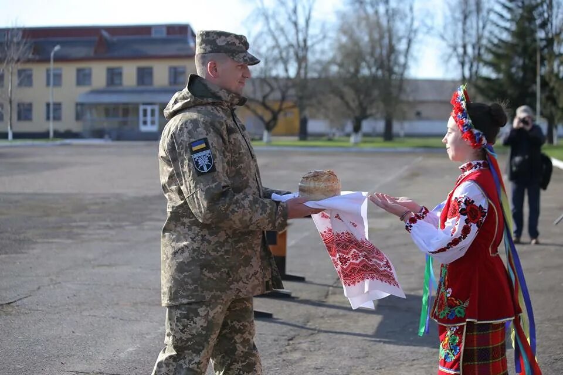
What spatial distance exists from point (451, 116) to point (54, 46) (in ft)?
236

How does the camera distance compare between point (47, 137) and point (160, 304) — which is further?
point (47, 137)

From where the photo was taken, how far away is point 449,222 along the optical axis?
11.7 feet

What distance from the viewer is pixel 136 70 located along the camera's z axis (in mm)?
67438

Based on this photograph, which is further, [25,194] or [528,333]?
[25,194]

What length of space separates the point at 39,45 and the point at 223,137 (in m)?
72.8

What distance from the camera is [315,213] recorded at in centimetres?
365

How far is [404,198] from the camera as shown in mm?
3924

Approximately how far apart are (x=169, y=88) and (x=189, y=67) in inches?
110

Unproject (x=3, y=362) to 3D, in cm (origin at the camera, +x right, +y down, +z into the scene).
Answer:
(-206, 129, 510)

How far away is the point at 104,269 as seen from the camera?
866cm

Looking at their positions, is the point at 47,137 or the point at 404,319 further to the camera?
the point at 47,137

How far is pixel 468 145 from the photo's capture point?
3.67 meters

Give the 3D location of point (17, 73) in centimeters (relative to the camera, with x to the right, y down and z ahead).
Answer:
(-2426, -1050, 6350)

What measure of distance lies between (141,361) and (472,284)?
2.76m

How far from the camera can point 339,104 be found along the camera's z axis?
2245 inches

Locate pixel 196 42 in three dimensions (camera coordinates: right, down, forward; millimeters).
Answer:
(-431, -734, 3488)

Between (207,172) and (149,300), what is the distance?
4.23m

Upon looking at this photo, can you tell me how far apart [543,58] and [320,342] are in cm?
5482

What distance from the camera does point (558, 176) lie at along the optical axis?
23438 millimetres

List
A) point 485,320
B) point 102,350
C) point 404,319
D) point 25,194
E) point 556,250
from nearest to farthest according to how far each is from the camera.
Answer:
point 485,320
point 102,350
point 404,319
point 556,250
point 25,194

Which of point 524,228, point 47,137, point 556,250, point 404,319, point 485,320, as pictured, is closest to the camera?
point 485,320

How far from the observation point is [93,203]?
15570 millimetres
